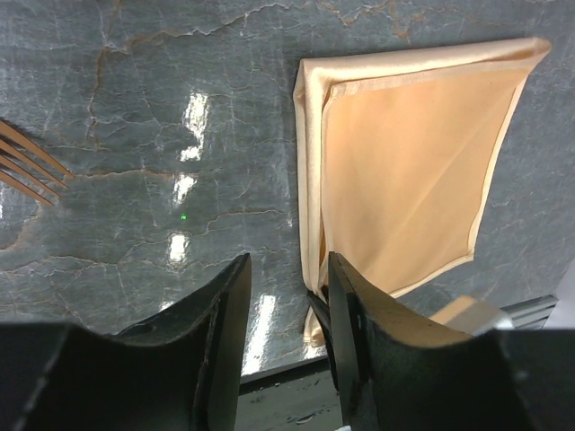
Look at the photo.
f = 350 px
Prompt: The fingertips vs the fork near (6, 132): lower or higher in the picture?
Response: lower

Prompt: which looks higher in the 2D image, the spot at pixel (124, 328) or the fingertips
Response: the fingertips

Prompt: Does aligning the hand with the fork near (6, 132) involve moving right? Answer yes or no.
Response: no

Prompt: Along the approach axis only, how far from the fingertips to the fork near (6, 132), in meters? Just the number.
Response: 0.047

